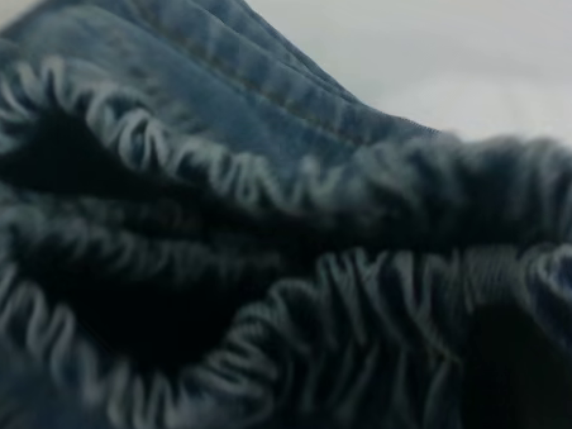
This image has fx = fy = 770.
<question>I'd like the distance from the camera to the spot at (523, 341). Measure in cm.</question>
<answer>The camera is 11.6 centimetres from the spot at (523, 341).</answer>
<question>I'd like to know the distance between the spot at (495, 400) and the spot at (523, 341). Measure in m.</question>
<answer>I get 0.013 metres.</answer>
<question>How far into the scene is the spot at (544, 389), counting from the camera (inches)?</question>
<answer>4.1 inches, roughly.</answer>
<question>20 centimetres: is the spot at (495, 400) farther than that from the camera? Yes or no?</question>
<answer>no</answer>
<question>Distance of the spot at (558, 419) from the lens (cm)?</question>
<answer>That's 9.7 centimetres.</answer>
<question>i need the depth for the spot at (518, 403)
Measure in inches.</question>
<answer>Estimated at 3.9 inches.</answer>
